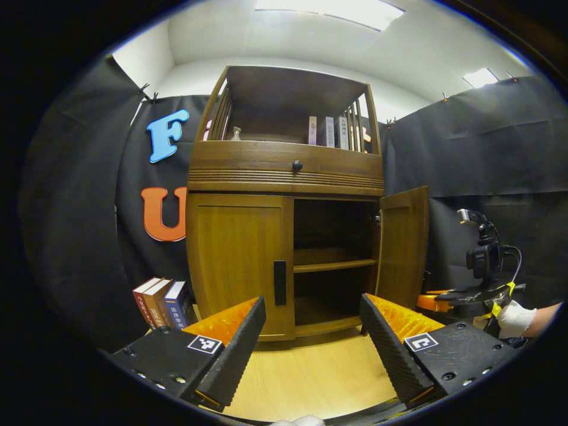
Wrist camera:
Query: The point at (416, 91) and the point at (377, 237): which is further from the camera?
Result: The point at (416, 91).
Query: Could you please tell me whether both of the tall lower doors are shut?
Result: No, one is open.
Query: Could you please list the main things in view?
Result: There is a wooden cabinet, some books, a blue letter F, a red letter U, black curtains, gripper jaws, and a gloved hand near another device.
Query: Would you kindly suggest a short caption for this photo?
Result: Gripper facing a wooden cabinet
Query: From where this photo was taken, how far away is the point at (288, 200)?
Result: 463 millimetres.
Query: camera distance: the point at (383, 215) less than the point at (344, 302)?
Result: Yes.
Query: closest to cam between the shoe cabinet at pixel (286, 170) and the point at (245, 83)?
Result: The shoe cabinet at pixel (286, 170).
